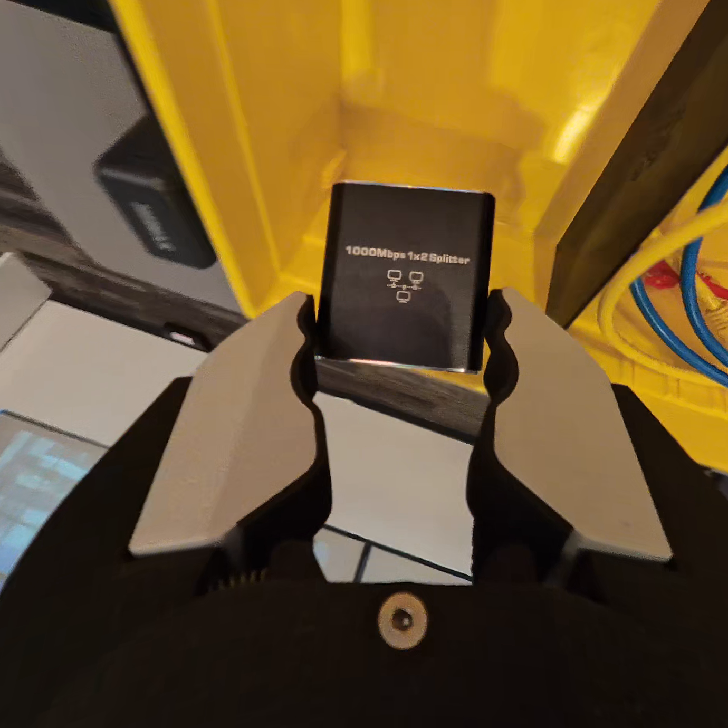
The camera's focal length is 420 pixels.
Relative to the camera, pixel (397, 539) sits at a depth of 2468 millimeters.
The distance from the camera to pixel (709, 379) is 190 millimeters.
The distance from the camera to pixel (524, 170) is 197 millimeters.
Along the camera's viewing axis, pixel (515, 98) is 168 millimeters out.
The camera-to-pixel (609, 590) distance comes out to 56 millimeters.
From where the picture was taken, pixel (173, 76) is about 111 millimeters away.
